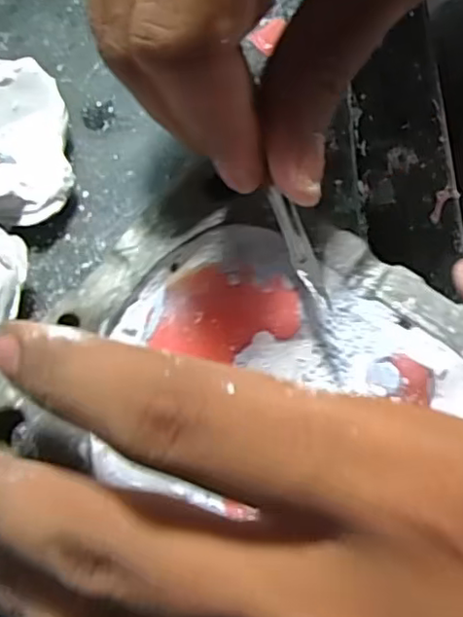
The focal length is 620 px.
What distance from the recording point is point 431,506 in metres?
0.097

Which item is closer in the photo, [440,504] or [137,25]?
[440,504]

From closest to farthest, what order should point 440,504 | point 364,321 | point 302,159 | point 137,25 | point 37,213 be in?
1. point 440,504
2. point 137,25
3. point 302,159
4. point 364,321
5. point 37,213

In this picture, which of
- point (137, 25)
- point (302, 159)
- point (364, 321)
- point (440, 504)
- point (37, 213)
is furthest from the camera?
point (37, 213)

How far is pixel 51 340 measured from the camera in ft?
0.409

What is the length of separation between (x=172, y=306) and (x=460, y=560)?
0.311ft

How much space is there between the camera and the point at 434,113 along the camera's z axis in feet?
0.776

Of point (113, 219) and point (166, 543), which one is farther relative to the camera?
point (113, 219)

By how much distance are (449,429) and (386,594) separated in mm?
27

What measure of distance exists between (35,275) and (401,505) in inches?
6.33

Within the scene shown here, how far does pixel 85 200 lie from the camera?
0.230 meters

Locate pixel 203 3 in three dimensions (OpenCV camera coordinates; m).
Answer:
(-0.005, -0.058, 0.113)

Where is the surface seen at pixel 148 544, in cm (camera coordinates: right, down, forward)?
(-1.5, 4.1, 11.4)

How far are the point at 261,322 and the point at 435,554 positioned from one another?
84 mm

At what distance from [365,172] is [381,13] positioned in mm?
90

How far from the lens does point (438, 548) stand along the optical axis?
95 millimetres

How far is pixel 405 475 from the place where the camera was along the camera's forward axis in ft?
0.324

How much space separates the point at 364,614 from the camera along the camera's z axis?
0.098 meters

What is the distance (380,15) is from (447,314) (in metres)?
0.078

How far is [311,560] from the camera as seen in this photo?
0.342ft

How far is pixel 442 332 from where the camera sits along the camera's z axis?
0.537 ft

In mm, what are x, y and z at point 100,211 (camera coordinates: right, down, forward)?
(-48, -36, 228)
